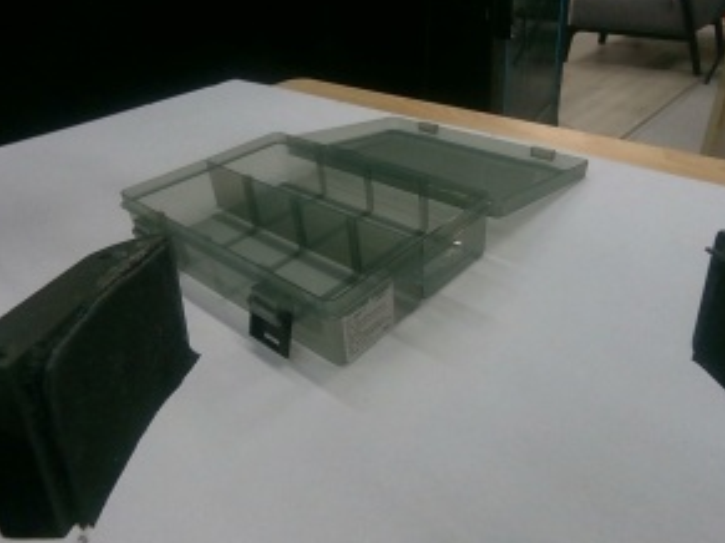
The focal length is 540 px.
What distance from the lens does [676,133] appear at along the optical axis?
74.85 inches

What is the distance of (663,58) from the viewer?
2720 mm

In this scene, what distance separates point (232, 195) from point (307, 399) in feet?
0.623

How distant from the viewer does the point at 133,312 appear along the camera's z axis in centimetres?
7.7

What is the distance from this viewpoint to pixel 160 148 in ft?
1.795

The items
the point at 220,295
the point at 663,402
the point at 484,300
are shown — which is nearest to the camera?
the point at 663,402

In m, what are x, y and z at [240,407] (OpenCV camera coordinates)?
(-0.054, 0.060, 0.245)

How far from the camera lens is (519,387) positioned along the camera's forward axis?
0.237 meters

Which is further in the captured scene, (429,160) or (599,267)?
(429,160)

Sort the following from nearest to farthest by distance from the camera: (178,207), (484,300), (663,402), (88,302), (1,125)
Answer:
(88,302) → (663,402) → (484,300) → (178,207) → (1,125)

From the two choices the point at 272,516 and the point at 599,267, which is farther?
the point at 599,267

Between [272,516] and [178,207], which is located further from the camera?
[178,207]

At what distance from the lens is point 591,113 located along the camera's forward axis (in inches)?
85.28

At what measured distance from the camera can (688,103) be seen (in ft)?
7.025

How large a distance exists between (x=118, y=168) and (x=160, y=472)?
37.1 cm

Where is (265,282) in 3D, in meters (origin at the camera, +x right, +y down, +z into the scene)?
(-0.046, 0.005, 0.262)

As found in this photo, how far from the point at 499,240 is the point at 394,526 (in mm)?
203

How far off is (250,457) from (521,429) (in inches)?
4.35

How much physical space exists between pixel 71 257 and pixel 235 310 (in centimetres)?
14.8

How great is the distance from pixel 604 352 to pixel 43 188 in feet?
1.565

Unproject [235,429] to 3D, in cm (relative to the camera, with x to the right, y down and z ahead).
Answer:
(-5.4, 6.7, 23.5)

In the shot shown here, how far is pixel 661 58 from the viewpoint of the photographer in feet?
8.945

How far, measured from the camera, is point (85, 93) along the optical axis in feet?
2.719
